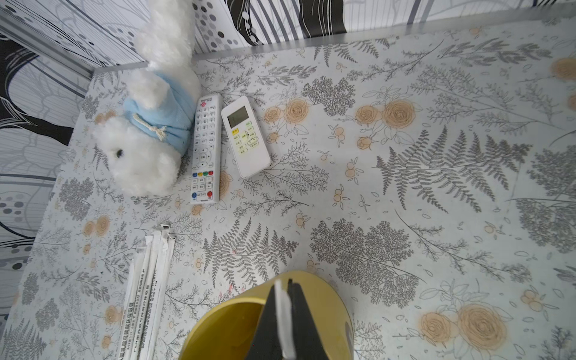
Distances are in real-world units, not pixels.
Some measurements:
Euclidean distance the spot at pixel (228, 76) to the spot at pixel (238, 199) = 9in.
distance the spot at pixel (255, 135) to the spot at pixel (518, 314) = 14in.
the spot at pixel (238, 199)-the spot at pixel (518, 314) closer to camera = The spot at pixel (518, 314).
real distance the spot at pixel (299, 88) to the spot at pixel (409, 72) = 6in.
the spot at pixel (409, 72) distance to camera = 11in.
